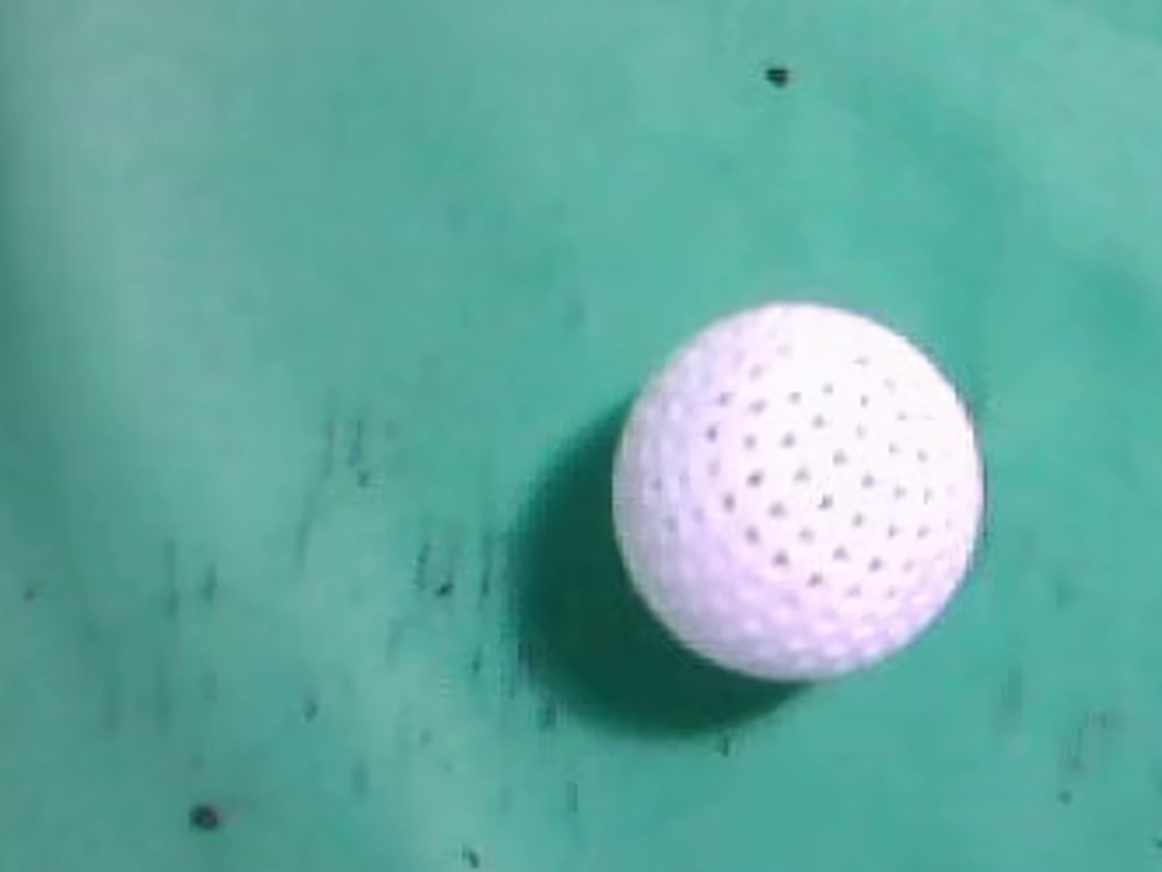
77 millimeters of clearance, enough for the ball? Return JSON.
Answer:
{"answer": true}
